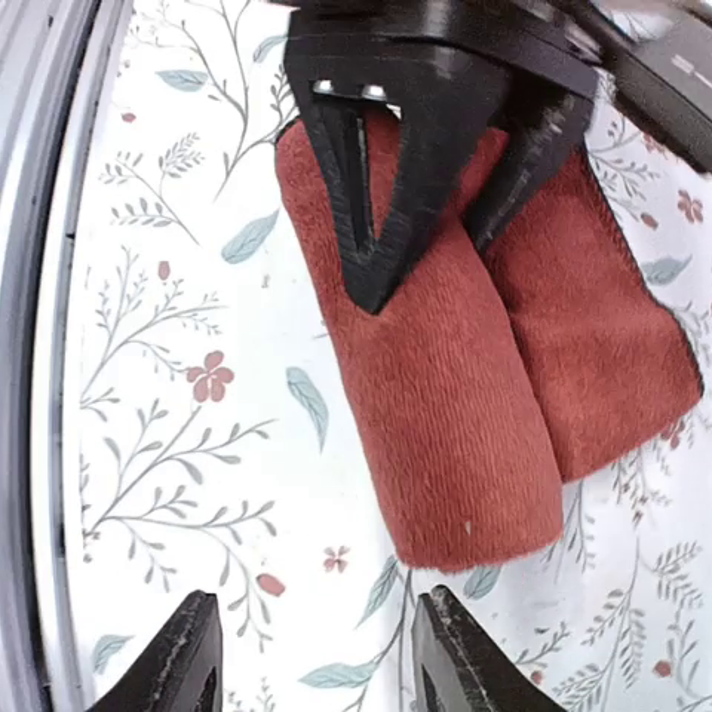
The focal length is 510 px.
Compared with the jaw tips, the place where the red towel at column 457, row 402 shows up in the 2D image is higher.
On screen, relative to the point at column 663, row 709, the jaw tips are higher.
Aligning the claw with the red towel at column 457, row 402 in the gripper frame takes 1 in to the right and 1 in up.
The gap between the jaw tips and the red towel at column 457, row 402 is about 2 in.
